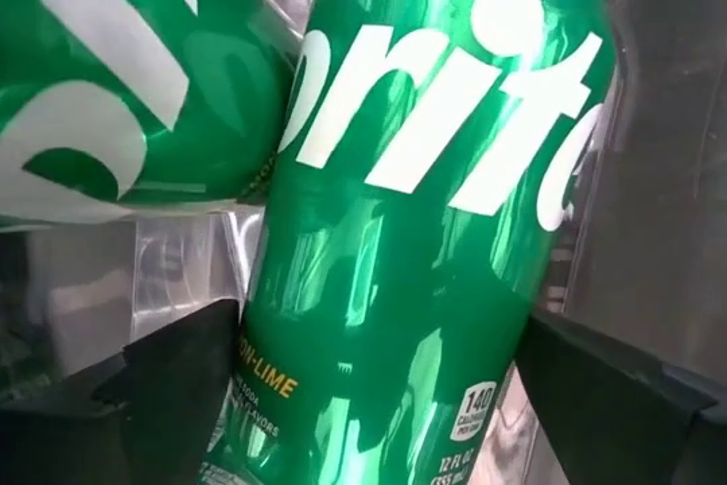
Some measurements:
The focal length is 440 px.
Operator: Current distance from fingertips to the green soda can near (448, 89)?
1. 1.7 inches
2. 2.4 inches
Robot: 2
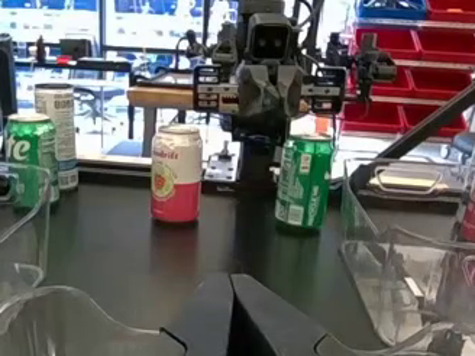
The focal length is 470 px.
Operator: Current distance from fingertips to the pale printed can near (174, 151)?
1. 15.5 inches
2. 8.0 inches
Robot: 1
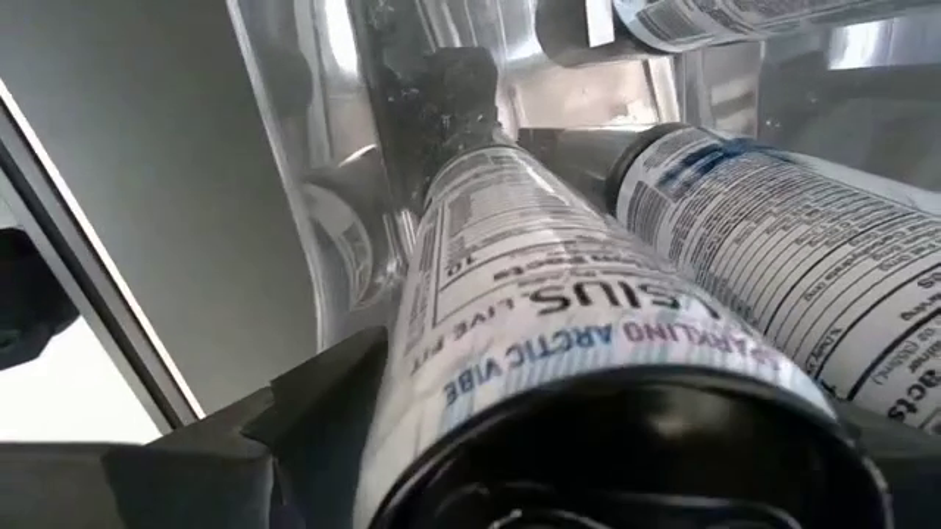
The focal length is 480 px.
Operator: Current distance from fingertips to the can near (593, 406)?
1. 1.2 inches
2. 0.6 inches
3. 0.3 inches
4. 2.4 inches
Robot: 4
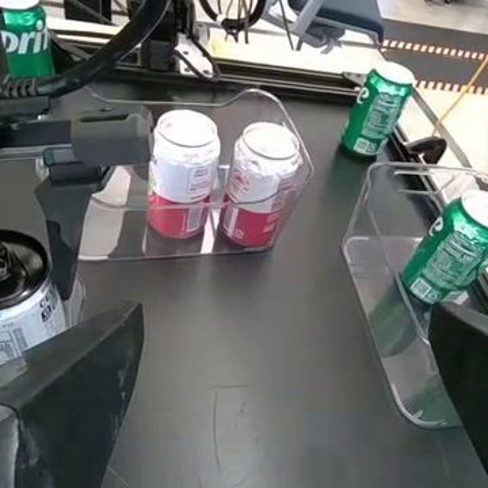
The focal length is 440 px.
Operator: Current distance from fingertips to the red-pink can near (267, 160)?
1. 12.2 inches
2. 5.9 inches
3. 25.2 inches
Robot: 1
